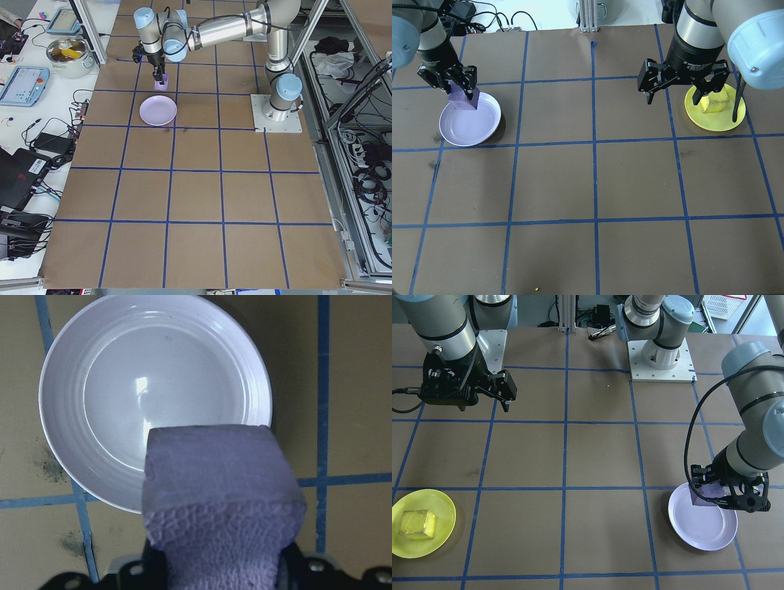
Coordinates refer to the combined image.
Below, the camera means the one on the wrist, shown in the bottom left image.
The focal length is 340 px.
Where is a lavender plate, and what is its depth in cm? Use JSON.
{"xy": [120, 383], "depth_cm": 30.6}
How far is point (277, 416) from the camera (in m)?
0.313
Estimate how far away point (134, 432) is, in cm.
31.9
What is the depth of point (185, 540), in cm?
12.1
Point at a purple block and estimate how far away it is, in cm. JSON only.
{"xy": [223, 495], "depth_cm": 11.8}
